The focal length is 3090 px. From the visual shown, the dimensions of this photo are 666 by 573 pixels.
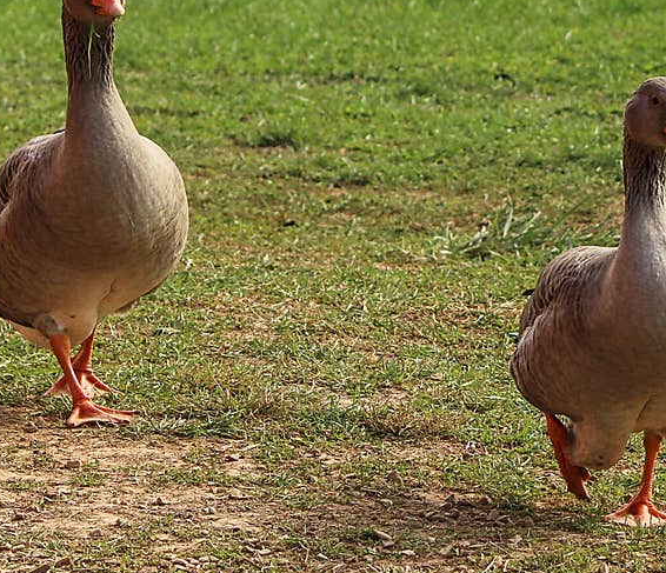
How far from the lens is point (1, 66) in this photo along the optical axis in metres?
22.1

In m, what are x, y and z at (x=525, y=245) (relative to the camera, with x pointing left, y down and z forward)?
(-0.98, -0.21, 15.76)

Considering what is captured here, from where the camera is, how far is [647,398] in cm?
894

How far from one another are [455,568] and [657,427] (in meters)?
0.86

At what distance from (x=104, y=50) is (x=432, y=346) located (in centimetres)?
284

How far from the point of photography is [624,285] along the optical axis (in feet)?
28.4

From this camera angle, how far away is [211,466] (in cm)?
1053

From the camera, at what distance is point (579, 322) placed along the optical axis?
8972 millimetres

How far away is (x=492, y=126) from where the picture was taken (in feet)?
63.3

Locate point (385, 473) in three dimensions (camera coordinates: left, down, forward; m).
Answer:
(-0.18, 0.63, 10.45)

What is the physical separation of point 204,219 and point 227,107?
150 inches

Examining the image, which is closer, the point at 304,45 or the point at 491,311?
the point at 491,311

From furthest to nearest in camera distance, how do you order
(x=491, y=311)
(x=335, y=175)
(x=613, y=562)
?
1. (x=335, y=175)
2. (x=491, y=311)
3. (x=613, y=562)

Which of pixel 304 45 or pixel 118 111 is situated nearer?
pixel 118 111

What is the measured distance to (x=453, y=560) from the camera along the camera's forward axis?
357 inches

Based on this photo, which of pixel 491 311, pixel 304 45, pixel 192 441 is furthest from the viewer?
pixel 304 45

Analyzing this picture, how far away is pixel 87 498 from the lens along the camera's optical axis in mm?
9923

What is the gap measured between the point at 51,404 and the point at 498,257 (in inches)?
168

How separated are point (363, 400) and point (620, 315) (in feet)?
10.5

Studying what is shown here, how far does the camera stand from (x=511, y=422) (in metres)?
11.4

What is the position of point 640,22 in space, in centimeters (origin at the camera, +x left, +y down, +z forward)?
(-228, -196, 2293)

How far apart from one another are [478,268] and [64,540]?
612cm
